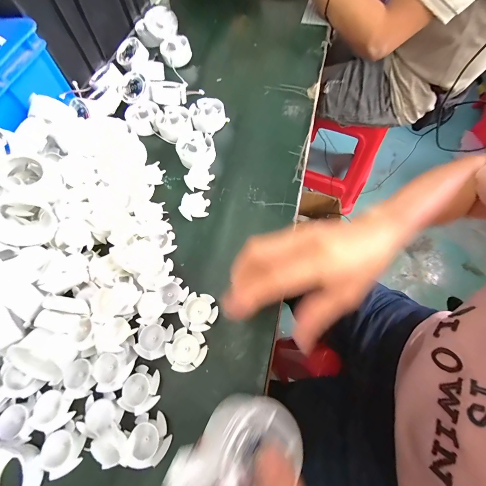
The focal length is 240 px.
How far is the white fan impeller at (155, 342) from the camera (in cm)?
26.0
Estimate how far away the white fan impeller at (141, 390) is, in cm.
23.8
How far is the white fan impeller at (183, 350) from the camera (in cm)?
25.1
